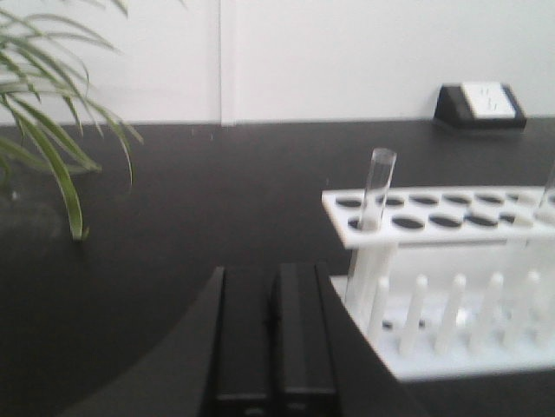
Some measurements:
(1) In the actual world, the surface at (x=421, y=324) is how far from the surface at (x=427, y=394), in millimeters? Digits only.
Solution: 55
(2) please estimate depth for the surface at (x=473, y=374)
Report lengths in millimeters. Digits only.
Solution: 304
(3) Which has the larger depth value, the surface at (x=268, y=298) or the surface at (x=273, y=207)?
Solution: surface at (x=273, y=207)
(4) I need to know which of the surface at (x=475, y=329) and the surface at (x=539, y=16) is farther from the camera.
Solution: surface at (x=539, y=16)
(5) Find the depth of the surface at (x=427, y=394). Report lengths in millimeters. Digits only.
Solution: 288
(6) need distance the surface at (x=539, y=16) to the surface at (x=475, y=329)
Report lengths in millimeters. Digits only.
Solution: 781
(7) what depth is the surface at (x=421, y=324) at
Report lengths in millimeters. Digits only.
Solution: 330
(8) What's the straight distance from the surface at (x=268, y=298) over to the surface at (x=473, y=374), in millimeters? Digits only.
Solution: 268
